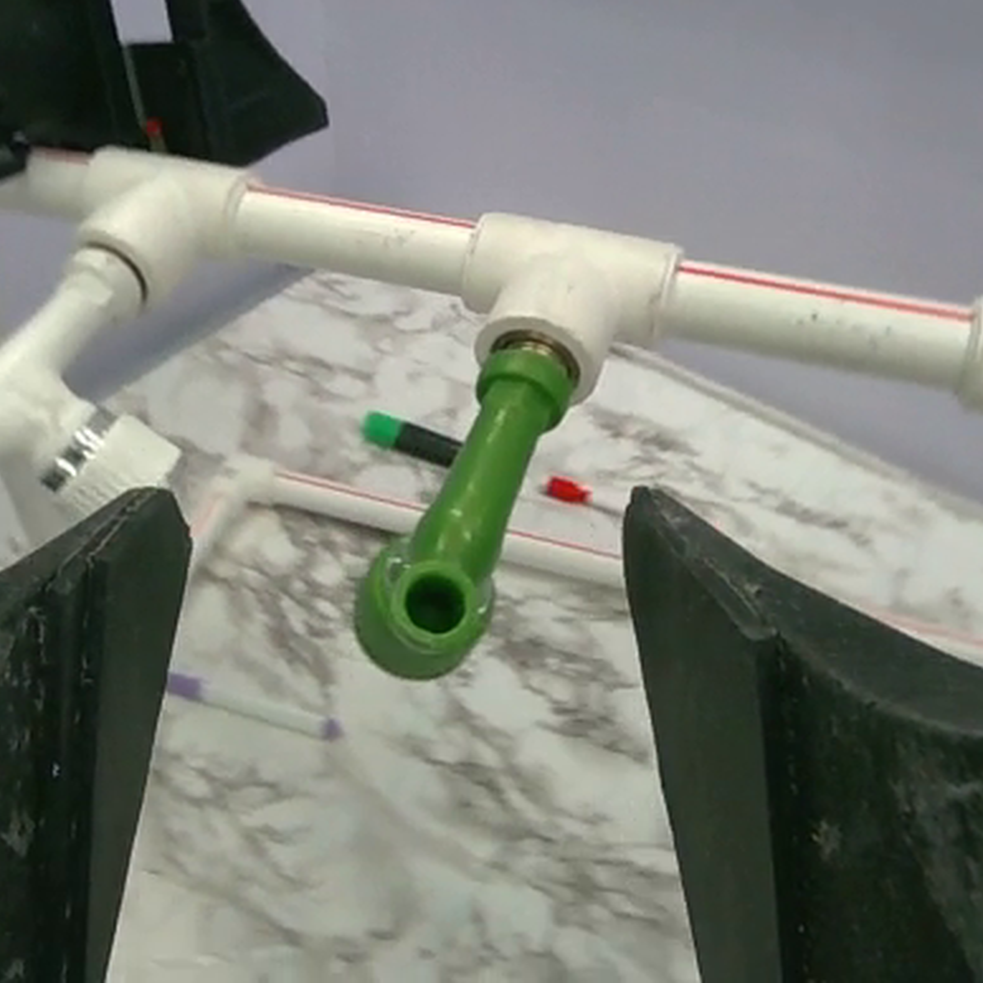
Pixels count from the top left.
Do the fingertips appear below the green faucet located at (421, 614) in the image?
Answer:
no
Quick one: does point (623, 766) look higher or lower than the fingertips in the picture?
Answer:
lower
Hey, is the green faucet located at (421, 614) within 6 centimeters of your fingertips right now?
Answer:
no
